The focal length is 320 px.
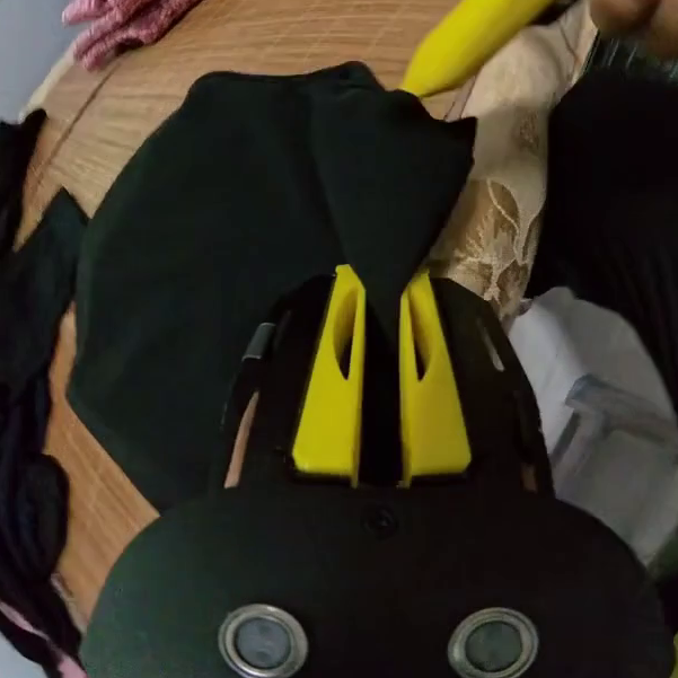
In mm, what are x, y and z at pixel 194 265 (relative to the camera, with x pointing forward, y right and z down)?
(194, -95, -44)

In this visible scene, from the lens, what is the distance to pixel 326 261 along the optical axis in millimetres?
177

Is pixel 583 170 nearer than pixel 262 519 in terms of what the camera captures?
No

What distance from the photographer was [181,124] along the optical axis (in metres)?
0.197

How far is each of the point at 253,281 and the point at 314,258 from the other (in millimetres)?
40

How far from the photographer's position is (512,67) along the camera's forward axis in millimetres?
187

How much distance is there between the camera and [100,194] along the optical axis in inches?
13.37

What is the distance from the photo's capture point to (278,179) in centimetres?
18.0

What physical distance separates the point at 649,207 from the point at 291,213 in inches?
9.86

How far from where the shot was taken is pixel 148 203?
0.201 metres

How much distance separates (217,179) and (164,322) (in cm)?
10.2

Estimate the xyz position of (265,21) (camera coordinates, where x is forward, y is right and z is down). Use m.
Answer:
(0.299, -0.125, -0.436)

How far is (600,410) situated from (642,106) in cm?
56.1

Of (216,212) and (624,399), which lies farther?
(624,399)

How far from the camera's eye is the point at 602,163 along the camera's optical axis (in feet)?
0.543

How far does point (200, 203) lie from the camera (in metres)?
0.193

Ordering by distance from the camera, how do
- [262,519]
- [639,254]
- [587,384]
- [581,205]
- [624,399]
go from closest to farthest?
1. [262,519]
2. [639,254]
3. [581,205]
4. [624,399]
5. [587,384]

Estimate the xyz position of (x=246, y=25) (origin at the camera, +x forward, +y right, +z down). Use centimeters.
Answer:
(31.1, -15.9, -44.8)

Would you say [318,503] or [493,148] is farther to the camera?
[493,148]

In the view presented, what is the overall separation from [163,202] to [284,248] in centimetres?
10.7

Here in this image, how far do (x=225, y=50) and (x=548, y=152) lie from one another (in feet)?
1.460

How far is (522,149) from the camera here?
0.196 meters

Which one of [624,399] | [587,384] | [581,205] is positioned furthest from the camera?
[587,384]
